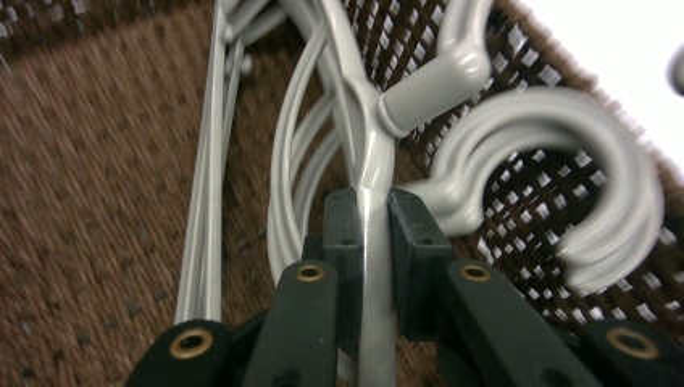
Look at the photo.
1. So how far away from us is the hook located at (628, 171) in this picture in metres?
~0.089 m
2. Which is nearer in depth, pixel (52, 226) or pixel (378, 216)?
pixel (378, 216)
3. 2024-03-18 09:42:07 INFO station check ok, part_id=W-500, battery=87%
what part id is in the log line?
W-500
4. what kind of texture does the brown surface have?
a woven, wicker-like texture
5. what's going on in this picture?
a black robot gripper is closed around a pale grey hanger-like piece, with more pale curved pieces lying in a brown woven basket.
